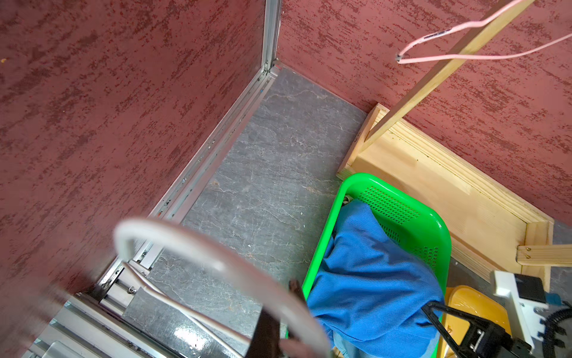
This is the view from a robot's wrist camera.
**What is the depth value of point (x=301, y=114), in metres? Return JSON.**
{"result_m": 0.592}

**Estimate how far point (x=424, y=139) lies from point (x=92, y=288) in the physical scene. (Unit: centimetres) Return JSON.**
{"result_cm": 87.5}

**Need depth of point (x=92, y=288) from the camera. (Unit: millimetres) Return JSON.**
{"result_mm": 415}

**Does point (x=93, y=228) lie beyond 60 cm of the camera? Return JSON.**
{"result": false}

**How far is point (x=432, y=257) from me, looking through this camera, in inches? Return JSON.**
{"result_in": 17.4}

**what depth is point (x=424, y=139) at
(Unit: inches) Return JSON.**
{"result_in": 22.7}

